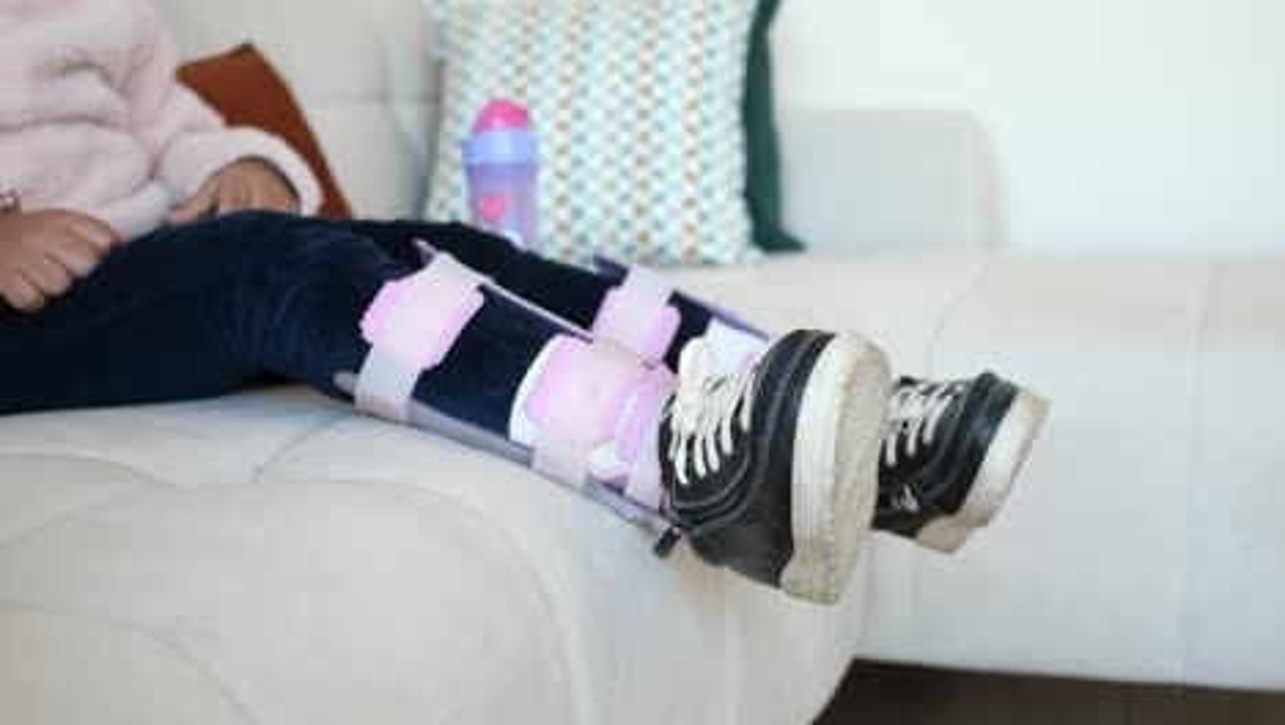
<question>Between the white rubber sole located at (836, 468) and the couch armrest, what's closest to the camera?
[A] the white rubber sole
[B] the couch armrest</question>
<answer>A</answer>
